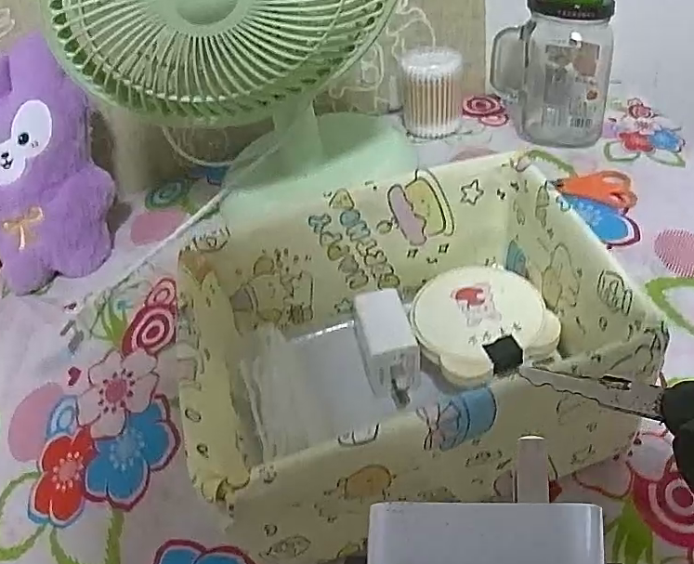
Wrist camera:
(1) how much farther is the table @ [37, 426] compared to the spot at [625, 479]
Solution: approximately 4.6 inches
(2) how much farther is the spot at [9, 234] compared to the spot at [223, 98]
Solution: approximately 4.2 inches
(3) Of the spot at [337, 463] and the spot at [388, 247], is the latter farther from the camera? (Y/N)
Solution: Y
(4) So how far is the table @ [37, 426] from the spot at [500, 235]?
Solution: approximately 13.7 inches
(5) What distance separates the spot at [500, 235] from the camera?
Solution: approximately 13.3 inches
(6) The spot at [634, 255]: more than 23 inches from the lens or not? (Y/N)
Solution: N
